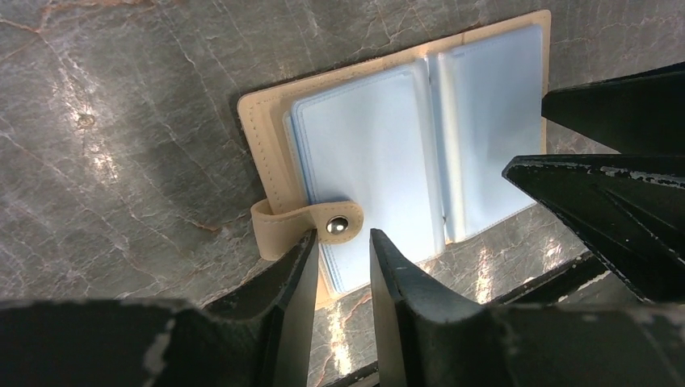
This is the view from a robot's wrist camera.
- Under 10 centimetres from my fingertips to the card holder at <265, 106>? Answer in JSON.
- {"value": true}
